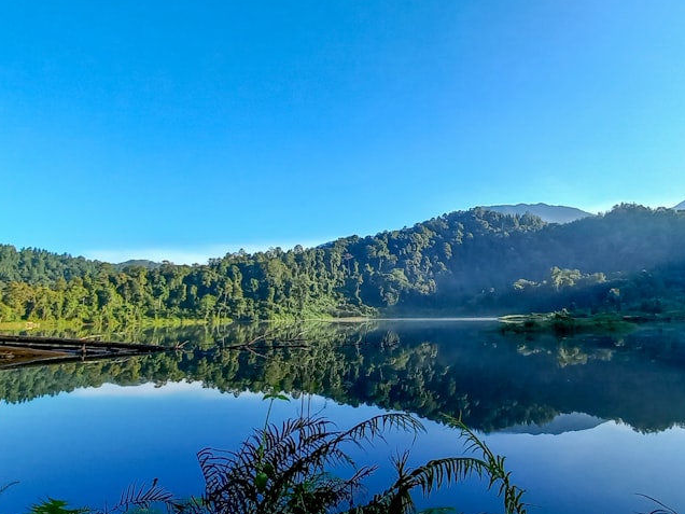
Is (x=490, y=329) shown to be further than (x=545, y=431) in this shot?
Yes

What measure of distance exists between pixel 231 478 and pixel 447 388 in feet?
46.4

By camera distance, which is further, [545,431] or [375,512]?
[545,431]

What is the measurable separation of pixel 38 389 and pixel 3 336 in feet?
15.5

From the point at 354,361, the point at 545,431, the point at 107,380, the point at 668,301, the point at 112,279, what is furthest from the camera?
the point at 112,279

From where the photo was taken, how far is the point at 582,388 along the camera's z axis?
1473cm

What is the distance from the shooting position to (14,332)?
4979 centimetres

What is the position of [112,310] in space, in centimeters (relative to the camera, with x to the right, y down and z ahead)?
(-3316, 789, 7465)

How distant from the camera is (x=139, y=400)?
16.9m

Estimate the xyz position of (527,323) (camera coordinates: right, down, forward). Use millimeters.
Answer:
(20308, 7300, 48344)

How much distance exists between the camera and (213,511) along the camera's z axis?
394 centimetres

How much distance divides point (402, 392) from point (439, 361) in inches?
376

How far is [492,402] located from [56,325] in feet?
214

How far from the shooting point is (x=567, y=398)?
13.4 meters

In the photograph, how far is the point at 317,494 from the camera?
3515 millimetres

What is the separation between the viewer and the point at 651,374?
16.3 meters

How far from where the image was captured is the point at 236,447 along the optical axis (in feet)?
32.0

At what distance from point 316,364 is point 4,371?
49.4 ft

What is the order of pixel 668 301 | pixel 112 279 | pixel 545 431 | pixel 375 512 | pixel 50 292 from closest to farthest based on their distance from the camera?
pixel 375 512 → pixel 545 431 → pixel 668 301 → pixel 50 292 → pixel 112 279

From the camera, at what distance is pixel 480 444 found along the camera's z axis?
8.17 ft

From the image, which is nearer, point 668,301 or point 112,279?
point 668,301

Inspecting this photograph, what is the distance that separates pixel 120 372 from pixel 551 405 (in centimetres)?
2110

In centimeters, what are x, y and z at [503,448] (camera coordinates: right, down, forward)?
(318, 375, 879)
